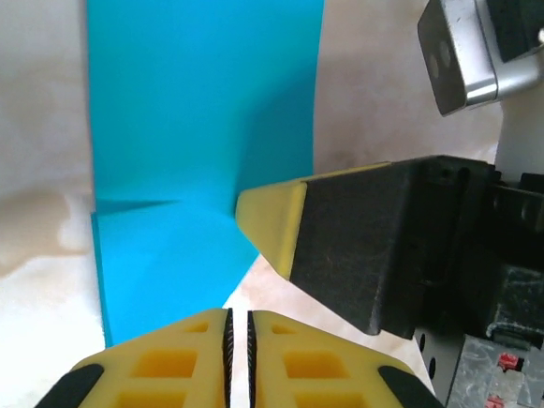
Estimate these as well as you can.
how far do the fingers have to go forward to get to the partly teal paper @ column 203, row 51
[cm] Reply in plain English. Along where the gripper points, the separation between its tips and the partly teal paper @ column 203, row 51 is 8.4 centimetres.
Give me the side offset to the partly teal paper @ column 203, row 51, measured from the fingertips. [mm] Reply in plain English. For the fingers to line up with the partly teal paper @ column 203, row 51, the hand should shift 15 millimetres left.
